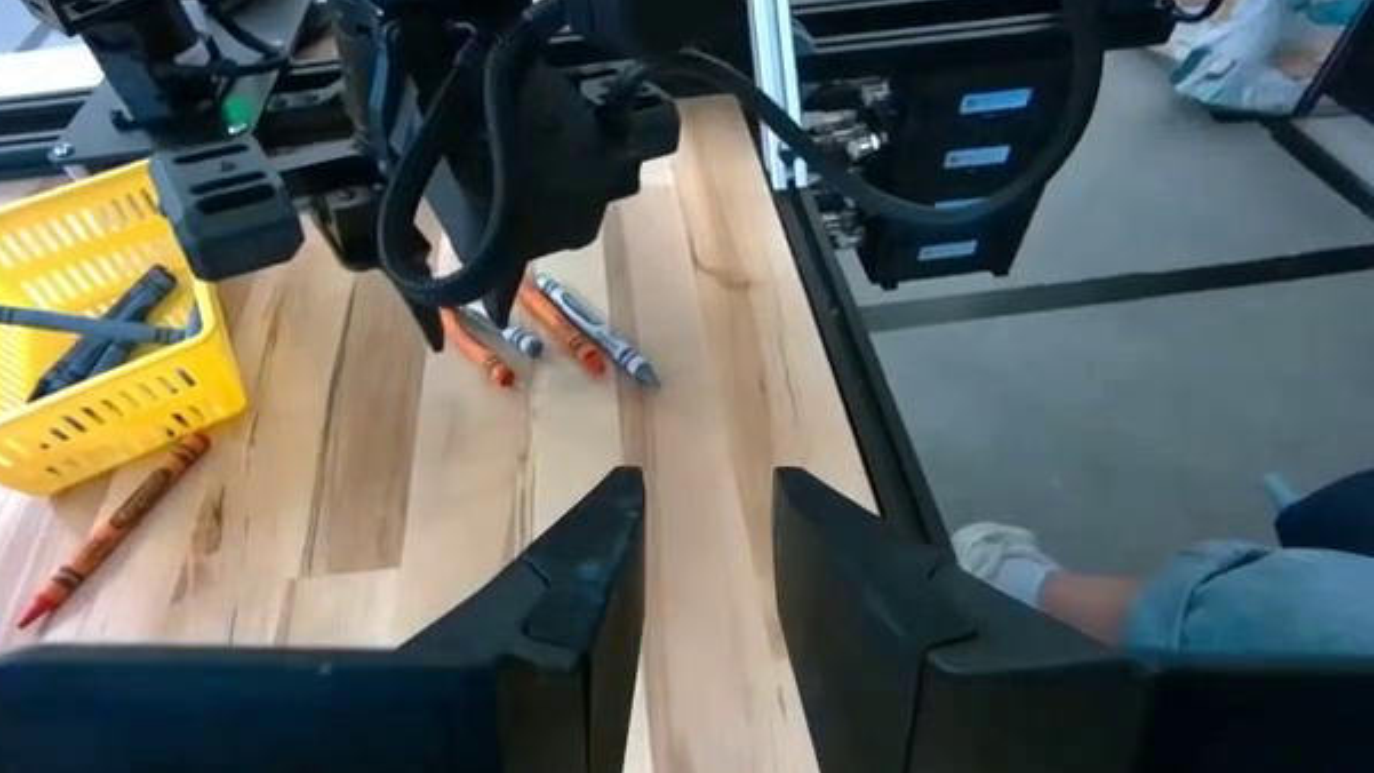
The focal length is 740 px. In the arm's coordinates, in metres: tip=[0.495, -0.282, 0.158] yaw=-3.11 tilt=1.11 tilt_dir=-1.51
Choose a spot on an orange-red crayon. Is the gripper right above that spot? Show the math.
Orange-red crayon: at (122, 522)
Going straight down, the gripper lands: below the image
Gap right in the image: about -0.234 m
Gap up in the image: about 0.099 m
Image right, in the arm's axes = (cos(yaw), sin(yaw)) = (cos(-3.11), sin(-3.11)) = (-1.000, -0.032)
Image up, in the arm's axes = (-sin(yaw), cos(yaw)) = (0.032, -1.000)
Move = gap right * image right + gap up * image up = -0.234 * (-1.000, -0.032) + 0.099 * (0.032, -1.000) = (0.237, -0.092) m
Goal = tip + move = (0.495, -0.282) + (0.237, -0.092) = (0.732, -0.374) m
Distance to move = sqrt(0.237^2 + (-0.092)^2) = 0.254 m
Lined up (within 0.02 m)? 0.254 >= 0.02, so no
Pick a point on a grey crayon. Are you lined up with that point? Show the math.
Grey crayon: at (126, 332)
Going straight down, the gripper lands: below the image
Gap right in the image: about -0.268 m
Gap up in the image: about 0.194 m
Image right, in the arm's axes = (cos(yaw), sin(yaw)) = (cos(-3.11), sin(-3.11)) = (-1.000, -0.032)
Image up, in the arm's axes = (-sin(yaw), cos(yaw)) = (0.032, -1.000)
Move = gap right * image right + gap up * image up = -0.268 * (-1.000, -0.032) + 0.194 * (0.032, -1.000) = (0.274, -0.185) m
Goal = tip + move = (0.495, -0.282) + (0.274, -0.185) = (0.769, -0.467) m
Distance to move = sqrt(0.274^2 + (-0.185)^2) = 0.331 m
Lined up (within 0.02 m)? 0.331 >= 0.02, so no
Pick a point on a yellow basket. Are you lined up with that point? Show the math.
Yellow basket: at (56, 254)
Going straight down, the gripper lands: below the image
Gap right in the image: about -0.320 m
Gap up in the image: about 0.239 m
Image right, in the arm's axes = (cos(yaw), sin(yaw)) = (cos(-3.11), sin(-3.11)) = (-1.000, -0.032)
Image up, in the arm's axes = (-sin(yaw), cos(yaw)) = (0.032, -1.000)
Move = gap right * image right + gap up * image up = -0.320 * (-1.000, -0.032) + 0.239 * (0.032, -1.000) = (0.328, -0.229) m
Goal = tip + move = (0.495, -0.282) + (0.328, -0.229) = (0.823, -0.511) m
Distance to move = sqrt(0.328^2 + (-0.229)^2) = 0.400 m
Lined up (within 0.02 m)? 0.400 >= 0.02, so no
